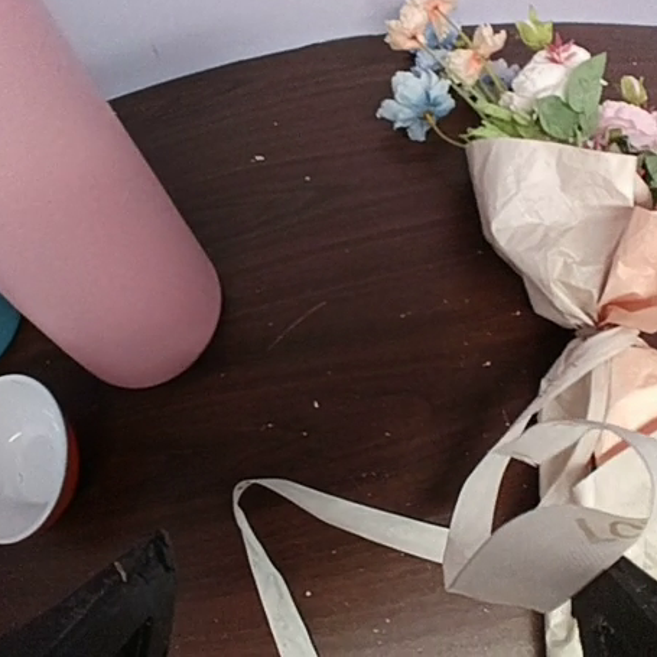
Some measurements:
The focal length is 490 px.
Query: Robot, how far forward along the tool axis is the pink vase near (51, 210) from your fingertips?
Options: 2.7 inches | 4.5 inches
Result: 4.5 inches
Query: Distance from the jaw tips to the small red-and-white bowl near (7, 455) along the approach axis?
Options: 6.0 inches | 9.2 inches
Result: 6.0 inches
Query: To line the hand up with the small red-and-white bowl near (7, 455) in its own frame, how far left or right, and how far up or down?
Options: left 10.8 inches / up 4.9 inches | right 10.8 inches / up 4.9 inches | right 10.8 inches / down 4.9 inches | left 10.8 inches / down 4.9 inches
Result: left 10.8 inches / down 4.9 inches
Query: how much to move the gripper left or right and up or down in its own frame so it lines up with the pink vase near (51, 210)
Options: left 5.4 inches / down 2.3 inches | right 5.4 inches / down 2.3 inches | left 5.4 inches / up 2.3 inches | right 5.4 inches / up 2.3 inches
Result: left 5.4 inches / up 2.3 inches
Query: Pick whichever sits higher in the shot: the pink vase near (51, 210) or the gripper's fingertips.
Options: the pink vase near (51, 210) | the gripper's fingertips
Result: the pink vase near (51, 210)
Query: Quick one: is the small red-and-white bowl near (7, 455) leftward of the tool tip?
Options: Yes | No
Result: Yes
